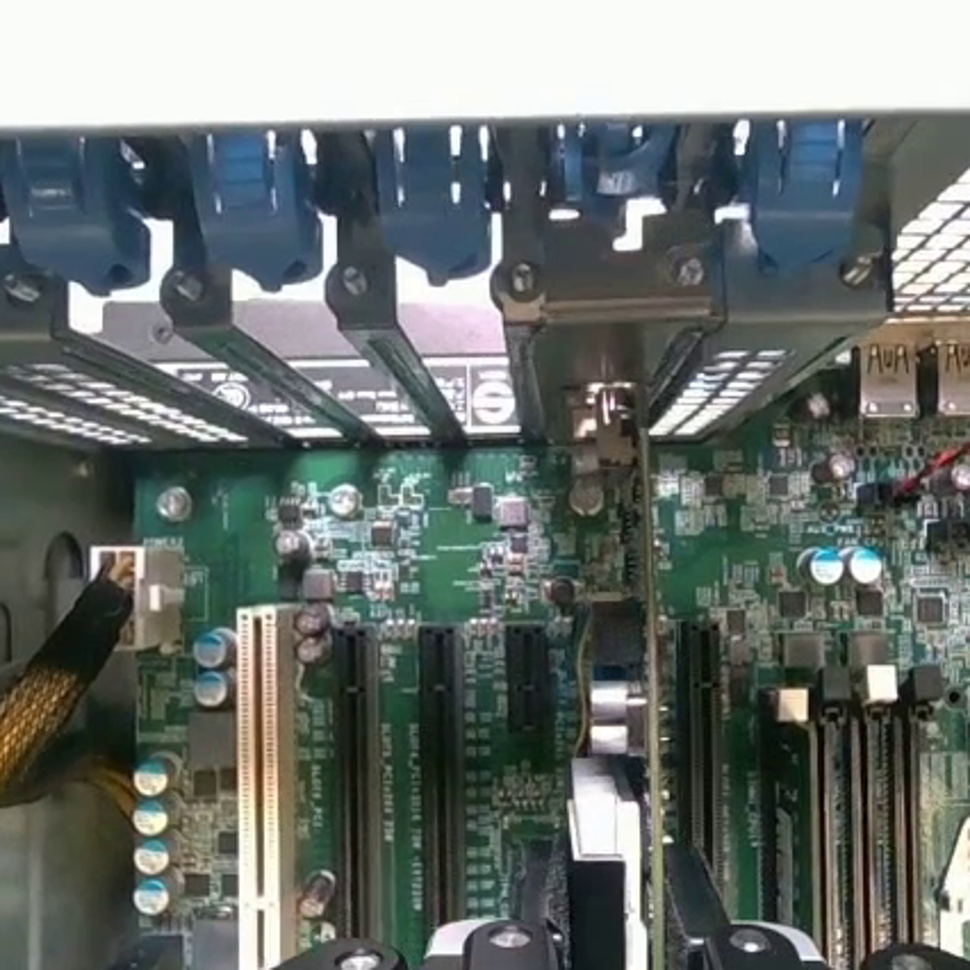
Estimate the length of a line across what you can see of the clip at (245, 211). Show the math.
Real size ≈ 1.2 cm
Edge pixels: (198, 220), (310, 199)
Size in pixels = √((310 − 198)² + (220 − 199)²) = 114 px
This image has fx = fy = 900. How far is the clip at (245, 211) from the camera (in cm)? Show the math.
Depth = focal length × real size ÷ size in pixels = 900 × 1.2 ÷ 114 = 9.5 cm
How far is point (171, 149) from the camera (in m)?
0.10
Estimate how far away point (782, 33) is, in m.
0.07
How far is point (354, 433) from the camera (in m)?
0.20
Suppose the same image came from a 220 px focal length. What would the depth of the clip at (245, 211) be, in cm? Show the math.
Depth = focal length × real size ÷ size in pixels = 220 × 1.2 ÷ 114 = 2.3 cm
